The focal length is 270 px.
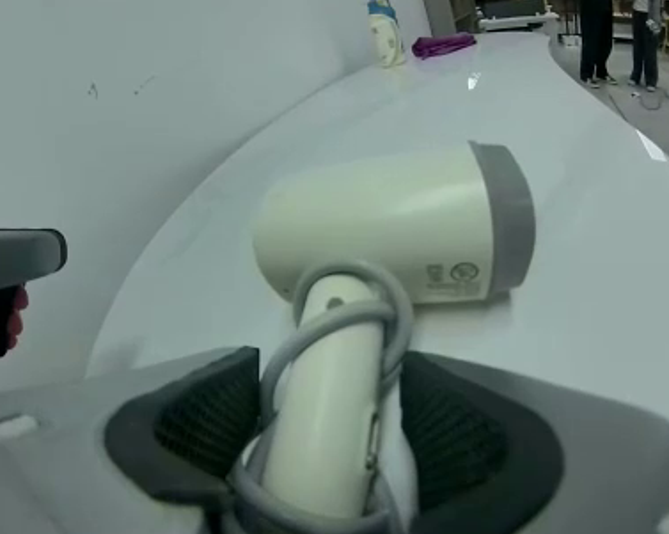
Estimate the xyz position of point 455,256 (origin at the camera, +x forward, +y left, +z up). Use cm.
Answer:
(9.1, -4.3, 0.3)

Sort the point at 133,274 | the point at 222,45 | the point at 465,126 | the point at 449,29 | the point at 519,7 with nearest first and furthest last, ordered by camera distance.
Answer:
the point at 465,126, the point at 133,274, the point at 222,45, the point at 449,29, the point at 519,7

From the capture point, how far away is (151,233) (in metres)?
0.393

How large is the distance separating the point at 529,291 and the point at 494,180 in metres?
0.073

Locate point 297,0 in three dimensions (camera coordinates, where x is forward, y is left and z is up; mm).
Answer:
(456, 91, 644)

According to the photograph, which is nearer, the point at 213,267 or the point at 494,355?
the point at 494,355

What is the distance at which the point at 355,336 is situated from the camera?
0.090 m

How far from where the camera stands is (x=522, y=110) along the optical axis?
0.230 metres

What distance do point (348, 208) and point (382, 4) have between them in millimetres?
681

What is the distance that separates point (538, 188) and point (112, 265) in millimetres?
538

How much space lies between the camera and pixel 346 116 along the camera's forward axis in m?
0.380

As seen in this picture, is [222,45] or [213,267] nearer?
[213,267]

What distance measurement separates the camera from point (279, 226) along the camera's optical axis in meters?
0.102

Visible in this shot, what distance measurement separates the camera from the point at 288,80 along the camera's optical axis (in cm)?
51.9

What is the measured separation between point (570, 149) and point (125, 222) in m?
0.566

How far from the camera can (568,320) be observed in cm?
10.6

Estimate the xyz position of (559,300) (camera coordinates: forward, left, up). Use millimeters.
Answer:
(113, -112, -21)

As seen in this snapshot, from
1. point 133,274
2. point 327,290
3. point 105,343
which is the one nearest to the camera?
point 327,290

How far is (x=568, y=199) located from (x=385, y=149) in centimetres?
17.9

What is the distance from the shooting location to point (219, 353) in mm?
92

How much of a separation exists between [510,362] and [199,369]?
122 mm

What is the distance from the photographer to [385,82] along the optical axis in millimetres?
452

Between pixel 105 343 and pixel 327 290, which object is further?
pixel 105 343
